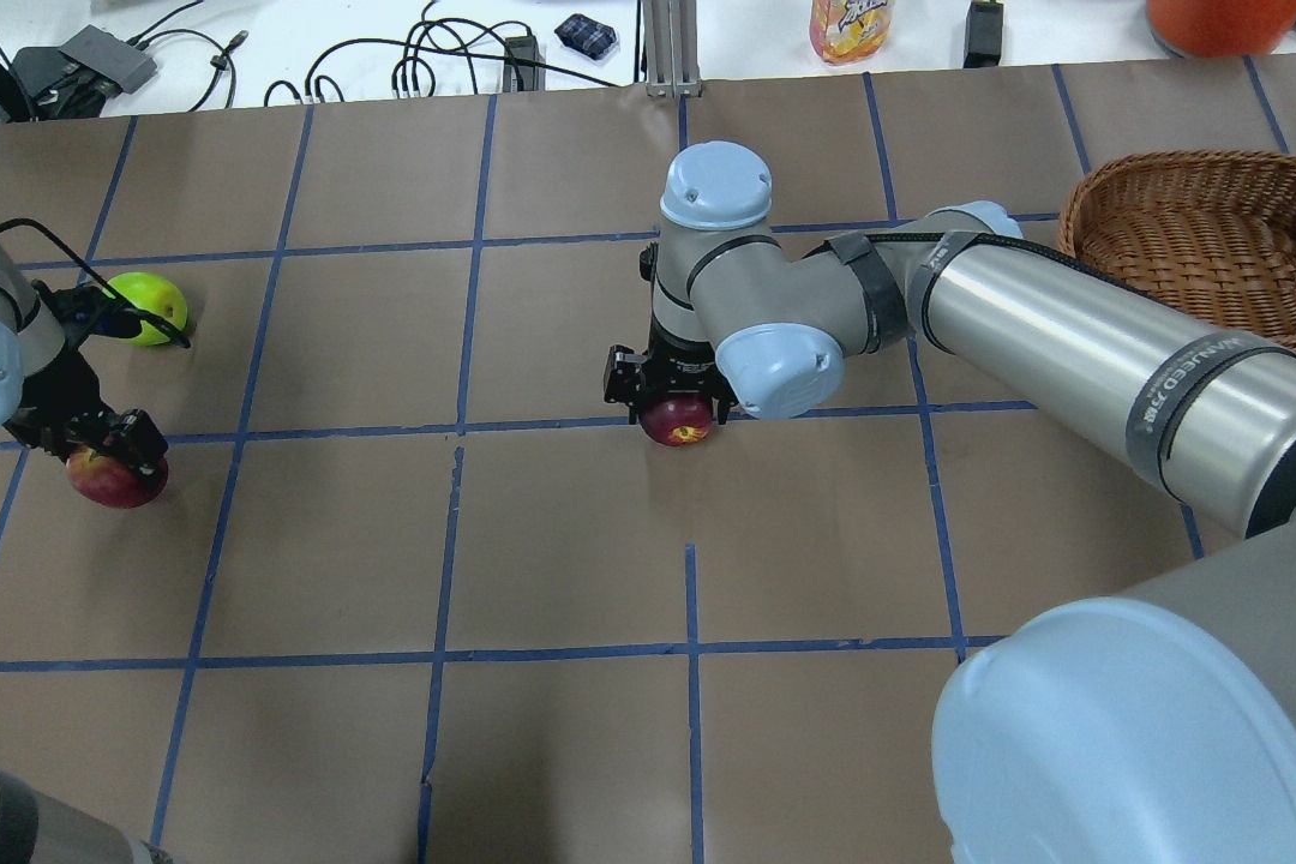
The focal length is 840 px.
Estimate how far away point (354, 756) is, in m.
0.763
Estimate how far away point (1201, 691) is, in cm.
20.5
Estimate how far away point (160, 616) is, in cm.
83.0
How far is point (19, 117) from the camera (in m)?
1.135
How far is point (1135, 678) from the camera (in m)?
0.213
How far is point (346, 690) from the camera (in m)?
0.786
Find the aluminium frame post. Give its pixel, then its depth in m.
(670, 27), 0.977 m
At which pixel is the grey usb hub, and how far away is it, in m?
(124, 64), 1.226 m
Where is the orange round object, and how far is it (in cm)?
(1203, 28), 109.9 cm
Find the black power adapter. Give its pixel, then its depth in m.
(984, 23), 1.166 m
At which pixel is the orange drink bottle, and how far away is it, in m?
(840, 31), 1.154 m
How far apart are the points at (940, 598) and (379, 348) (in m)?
0.651
